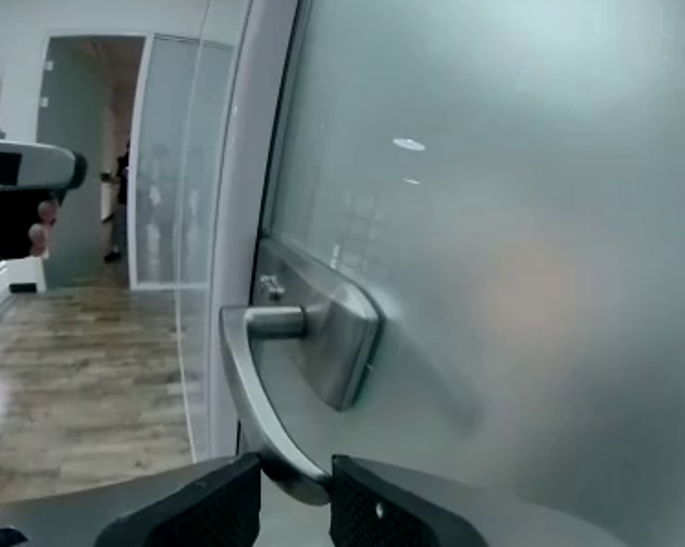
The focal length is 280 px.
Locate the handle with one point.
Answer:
(254,388)

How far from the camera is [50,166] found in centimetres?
11.5

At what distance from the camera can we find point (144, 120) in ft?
5.40

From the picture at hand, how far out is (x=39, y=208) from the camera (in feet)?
0.41

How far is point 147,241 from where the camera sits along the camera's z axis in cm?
189.1

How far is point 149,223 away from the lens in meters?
1.87
